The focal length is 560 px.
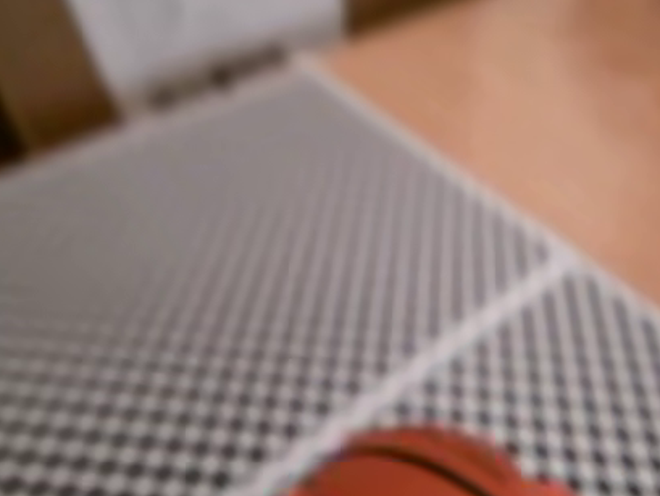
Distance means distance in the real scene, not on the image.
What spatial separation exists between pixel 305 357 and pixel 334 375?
13 mm

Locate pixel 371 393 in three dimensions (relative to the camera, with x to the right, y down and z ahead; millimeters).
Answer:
(15, 52, 201)

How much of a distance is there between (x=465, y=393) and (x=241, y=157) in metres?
0.163

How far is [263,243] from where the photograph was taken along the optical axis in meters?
0.250

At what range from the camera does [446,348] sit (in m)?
0.212

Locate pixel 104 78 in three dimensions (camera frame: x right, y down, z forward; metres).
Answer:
(-0.169, -0.128, 0.442)

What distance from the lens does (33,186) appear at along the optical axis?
11.03 inches

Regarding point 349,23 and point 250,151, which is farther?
point 349,23

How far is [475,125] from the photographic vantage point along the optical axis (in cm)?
30.3

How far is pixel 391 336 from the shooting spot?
21.6 cm

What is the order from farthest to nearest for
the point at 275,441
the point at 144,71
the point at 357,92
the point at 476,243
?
the point at 144,71 > the point at 357,92 > the point at 476,243 > the point at 275,441

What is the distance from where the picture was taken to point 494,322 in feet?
0.717

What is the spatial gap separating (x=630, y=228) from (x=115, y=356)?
0.224m

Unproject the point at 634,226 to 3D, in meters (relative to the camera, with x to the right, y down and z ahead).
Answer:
(0.141, -0.010, 0.248)

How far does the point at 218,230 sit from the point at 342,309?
7.0 cm

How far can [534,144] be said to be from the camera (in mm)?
290

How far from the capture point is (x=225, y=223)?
25.9 centimetres

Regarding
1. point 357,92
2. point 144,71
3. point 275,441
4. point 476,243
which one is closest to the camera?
point 275,441

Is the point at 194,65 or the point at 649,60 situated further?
the point at 194,65

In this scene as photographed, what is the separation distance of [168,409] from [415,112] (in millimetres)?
201

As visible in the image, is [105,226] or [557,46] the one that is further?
[557,46]

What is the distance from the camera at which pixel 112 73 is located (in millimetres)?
443

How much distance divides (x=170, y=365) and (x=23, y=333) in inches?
2.35
